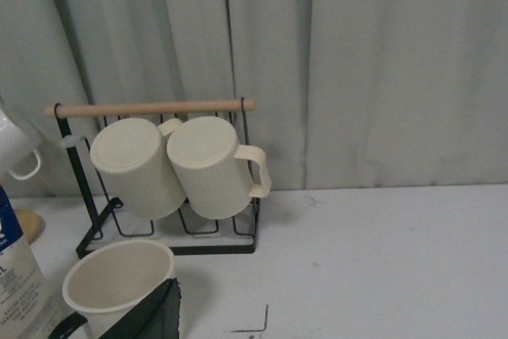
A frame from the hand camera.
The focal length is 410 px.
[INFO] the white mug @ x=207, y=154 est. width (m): 0.087
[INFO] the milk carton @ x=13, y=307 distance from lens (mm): 352
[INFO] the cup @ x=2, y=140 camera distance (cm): 46.8
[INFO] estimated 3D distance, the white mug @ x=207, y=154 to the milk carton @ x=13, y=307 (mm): 219
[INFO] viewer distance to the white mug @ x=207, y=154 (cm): 41.7
